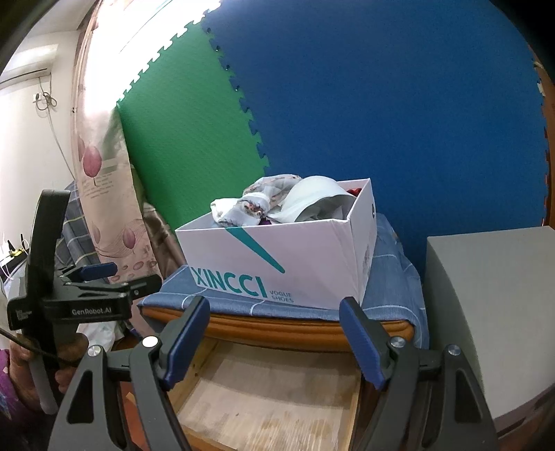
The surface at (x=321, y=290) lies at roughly 0.211 metres from the camera.
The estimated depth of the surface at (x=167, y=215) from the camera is 0.858 metres.
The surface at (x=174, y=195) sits 0.785 metres from the camera.
